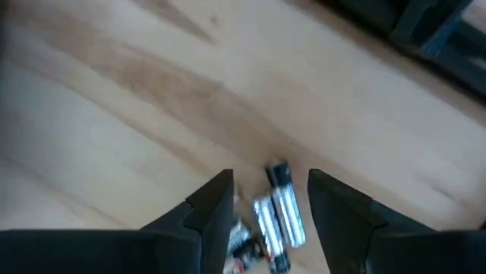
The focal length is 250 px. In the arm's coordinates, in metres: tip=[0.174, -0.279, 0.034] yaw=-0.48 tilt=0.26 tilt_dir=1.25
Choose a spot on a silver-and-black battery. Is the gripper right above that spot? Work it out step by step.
Silver-and-black battery: pixel (277, 170)
Spot straight below the gripper: (265, 163)
Gap right in the picture ≈ 0.007 m
Gap up in the picture ≈ -0.003 m
Picture right, in the arm's axes = (cos(yaw), sin(yaw)) = (cos(-0.48), sin(-0.48)) = (0.887, -0.462)
Picture up, in the arm's axes = (-sin(yaw), cos(yaw)) = (0.462, 0.887)
Move = gap right × picture right + gap up × picture up = 0.007 × (0.887, -0.462) + (-0.003) × (0.462, 0.887) = (0.005, -0.006) m
Goal = tip + move = (0.174, -0.279) + (0.005, -0.006) = (0.179, -0.285) m
Distance to move = √(0.005² + (-0.006)²) = 0.008 m
Lined up (within 0.02 m)? 0.008 < 0.02, so yes
